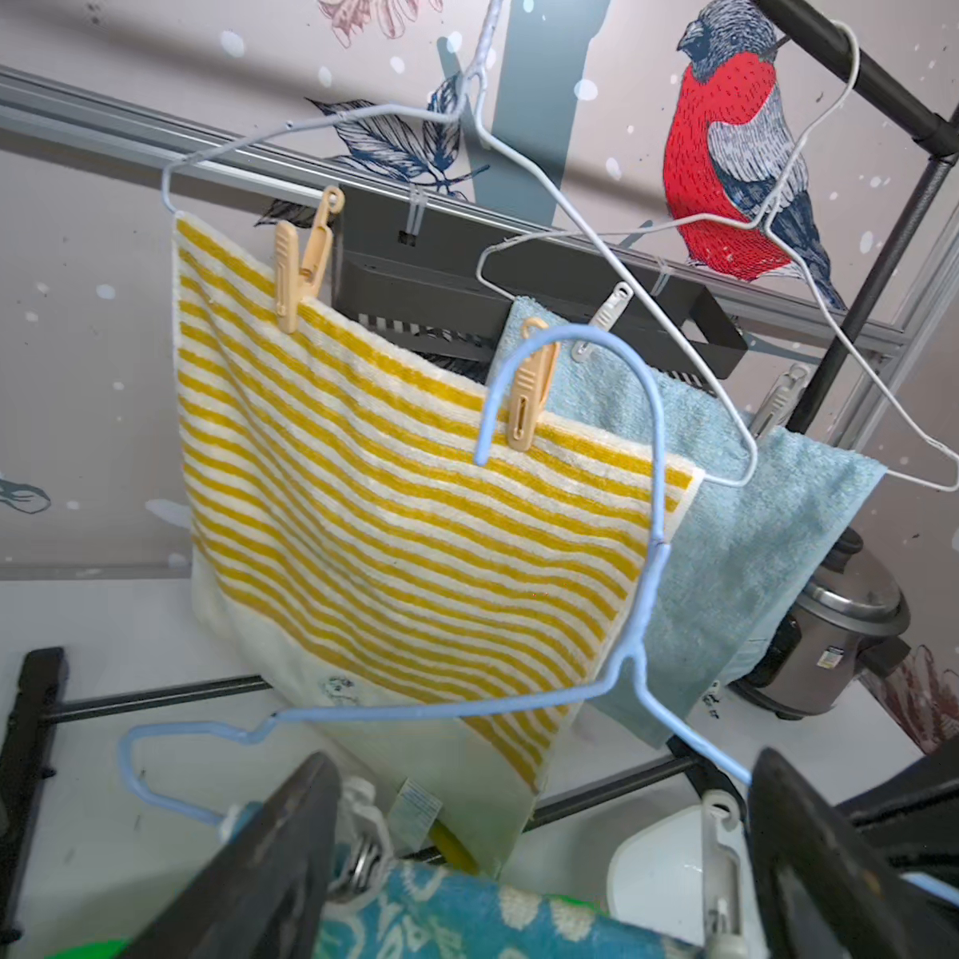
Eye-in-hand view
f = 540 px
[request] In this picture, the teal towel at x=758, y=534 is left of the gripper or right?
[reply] right
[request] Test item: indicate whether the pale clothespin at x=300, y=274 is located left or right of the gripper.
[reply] left
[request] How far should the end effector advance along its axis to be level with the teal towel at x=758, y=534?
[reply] 12.2 inches
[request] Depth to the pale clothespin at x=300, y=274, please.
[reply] 12.1 inches
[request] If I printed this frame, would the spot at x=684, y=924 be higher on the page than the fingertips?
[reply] no
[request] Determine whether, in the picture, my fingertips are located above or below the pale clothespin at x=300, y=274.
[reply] below
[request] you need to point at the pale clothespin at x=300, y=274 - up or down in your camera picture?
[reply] up
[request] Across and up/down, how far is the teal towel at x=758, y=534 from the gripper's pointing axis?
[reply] 7.1 inches right / 6.2 inches down
